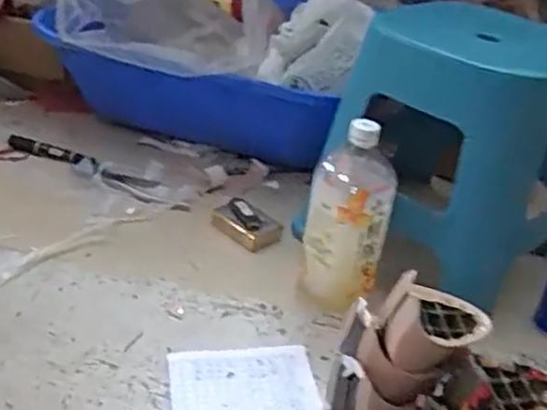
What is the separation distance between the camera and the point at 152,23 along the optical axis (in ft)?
3.465

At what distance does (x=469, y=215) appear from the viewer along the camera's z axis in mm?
911

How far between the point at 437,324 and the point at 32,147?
730 mm

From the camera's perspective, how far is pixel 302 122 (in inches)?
39.20

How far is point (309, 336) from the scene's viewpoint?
797 mm

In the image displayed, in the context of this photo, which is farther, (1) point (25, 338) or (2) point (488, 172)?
(2) point (488, 172)

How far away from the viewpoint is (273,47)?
1.037 m

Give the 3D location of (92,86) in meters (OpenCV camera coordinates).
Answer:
(-0.293, -0.192, 1.119)

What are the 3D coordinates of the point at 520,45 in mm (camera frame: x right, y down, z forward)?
(293, -189, 814)

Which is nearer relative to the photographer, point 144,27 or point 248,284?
point 248,284

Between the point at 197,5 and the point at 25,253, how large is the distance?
1.728ft

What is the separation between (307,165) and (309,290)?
311 mm

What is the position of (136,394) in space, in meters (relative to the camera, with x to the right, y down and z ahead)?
(-0.136, 0.189, 0.681)

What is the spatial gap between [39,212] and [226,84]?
32.0 cm

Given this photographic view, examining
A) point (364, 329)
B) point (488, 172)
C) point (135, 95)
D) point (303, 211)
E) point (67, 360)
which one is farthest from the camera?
point (135, 95)

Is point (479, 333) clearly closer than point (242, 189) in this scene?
Yes

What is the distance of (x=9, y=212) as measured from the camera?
37.65 inches

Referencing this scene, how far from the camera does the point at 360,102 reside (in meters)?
0.925

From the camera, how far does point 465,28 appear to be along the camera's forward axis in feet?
2.786

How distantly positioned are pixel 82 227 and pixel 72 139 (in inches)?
10.25

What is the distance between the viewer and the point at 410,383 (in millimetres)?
626

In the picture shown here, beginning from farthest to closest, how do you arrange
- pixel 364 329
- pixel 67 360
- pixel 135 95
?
pixel 135 95, pixel 67 360, pixel 364 329

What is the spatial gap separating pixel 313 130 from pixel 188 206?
21.2 cm
